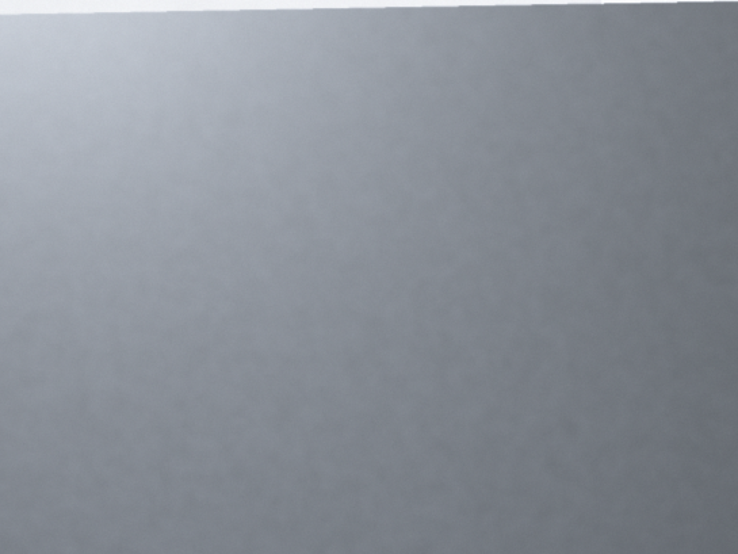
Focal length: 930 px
The depth of the surface at (540,419) is 10.7 inches.
The depth of the surface at (439,401) is 10.2 inches.
The depth of the surface at (79,183) is 8.3 inches.
The depth of the surface at (133,38) is 8.2 inches.
The depth of the surface at (415,400) is 10.1 inches.
